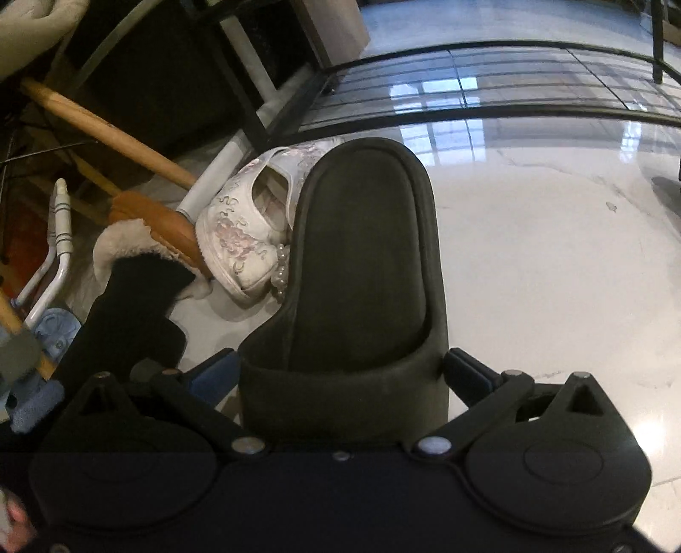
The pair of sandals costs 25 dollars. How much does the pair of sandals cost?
The pair of sandals costs 25 dollars.
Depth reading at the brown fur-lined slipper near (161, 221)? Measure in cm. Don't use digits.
twenty-nine centimetres
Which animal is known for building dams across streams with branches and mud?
The beaver is known for building dams.
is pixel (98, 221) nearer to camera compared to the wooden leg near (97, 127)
no
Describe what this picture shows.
A black gripper is around a black slide slipper on a shiny pale floor, with other footwear, wooden legs and a black metal rack nearby.
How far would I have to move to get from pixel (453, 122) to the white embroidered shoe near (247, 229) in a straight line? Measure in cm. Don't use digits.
thirty-one centimetres
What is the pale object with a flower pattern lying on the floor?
A floral slipper or shoe
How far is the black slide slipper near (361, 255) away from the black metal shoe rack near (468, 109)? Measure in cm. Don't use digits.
twenty-six centimetres
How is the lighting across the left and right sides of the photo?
Darker left, brighter right
